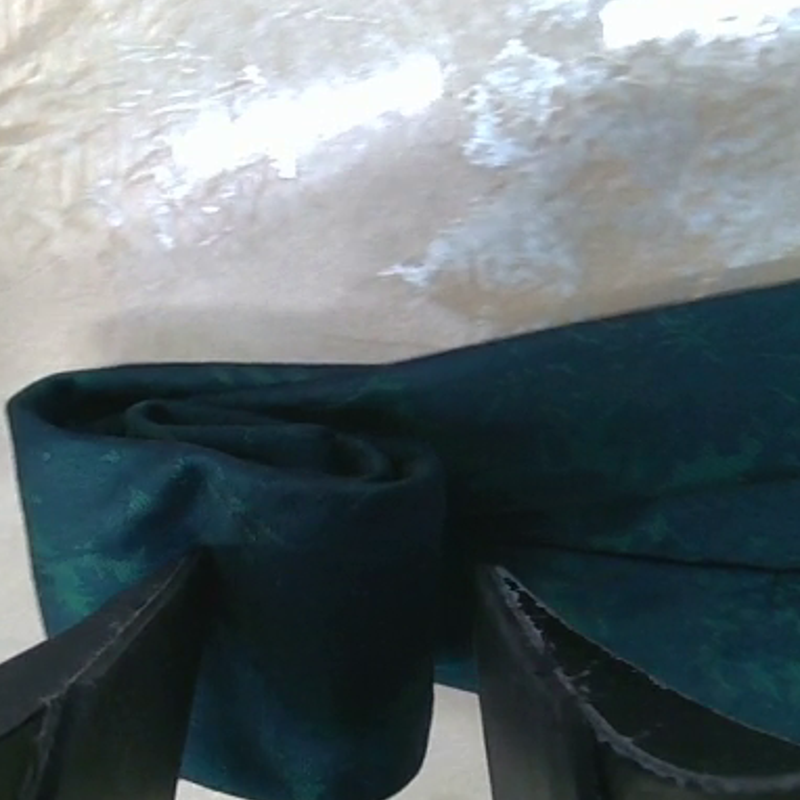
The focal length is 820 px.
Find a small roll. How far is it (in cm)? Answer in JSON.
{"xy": [327, 566], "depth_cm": 12.8}
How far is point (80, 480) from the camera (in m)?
0.141
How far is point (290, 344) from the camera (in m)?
0.165
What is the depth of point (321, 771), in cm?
13.9
